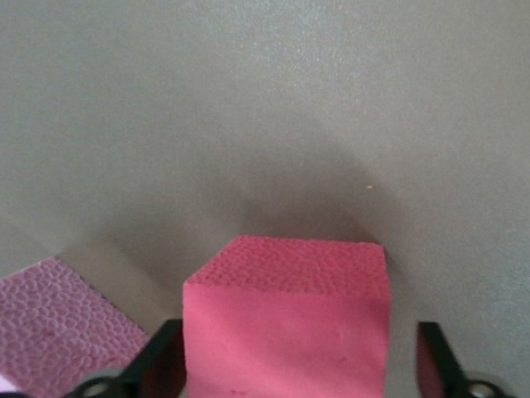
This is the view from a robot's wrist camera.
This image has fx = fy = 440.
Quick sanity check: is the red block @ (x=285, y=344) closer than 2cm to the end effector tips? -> no
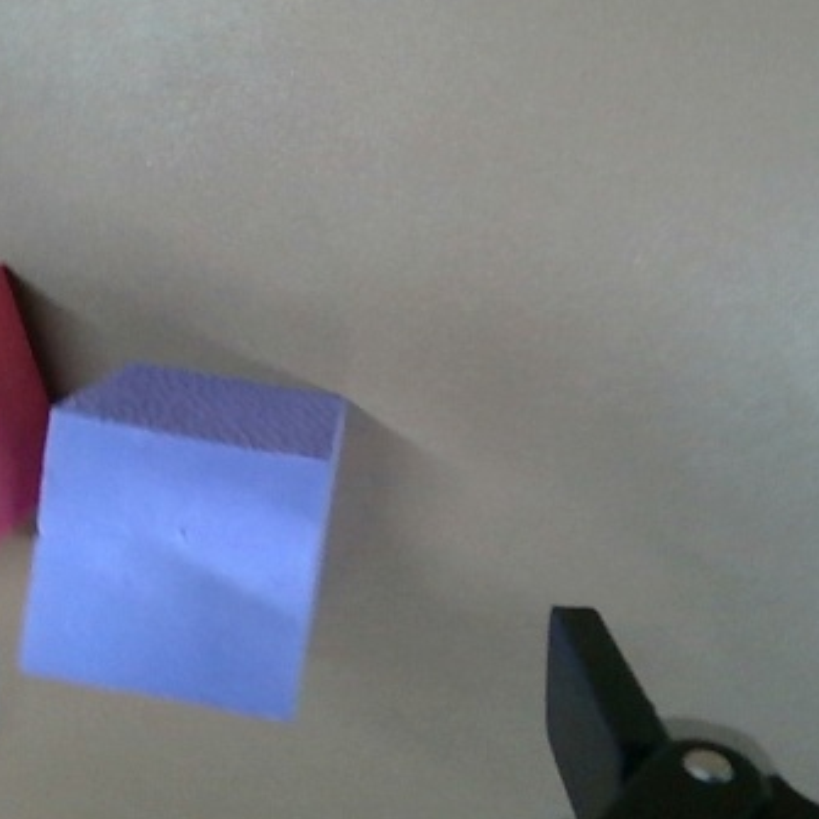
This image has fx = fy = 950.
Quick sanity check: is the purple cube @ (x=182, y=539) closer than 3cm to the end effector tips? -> no
